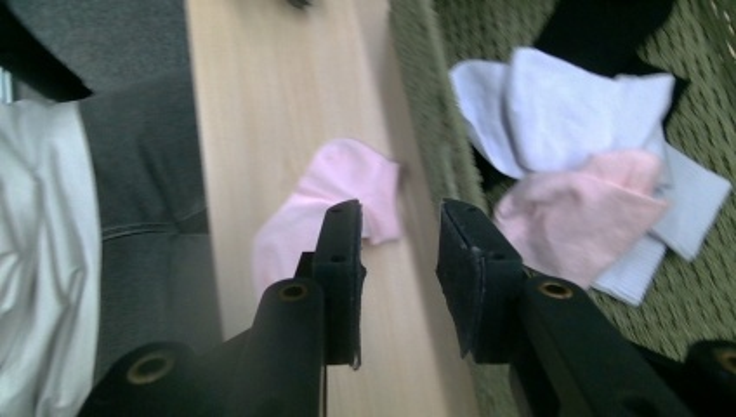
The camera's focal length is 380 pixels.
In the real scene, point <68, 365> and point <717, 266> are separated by 0.570 metres, point to point.
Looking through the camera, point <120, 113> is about 0.405 metres away.
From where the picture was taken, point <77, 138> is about 0.391 metres away.
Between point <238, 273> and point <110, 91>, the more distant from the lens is point <110, 91>.
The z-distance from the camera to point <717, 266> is 0.278 metres.
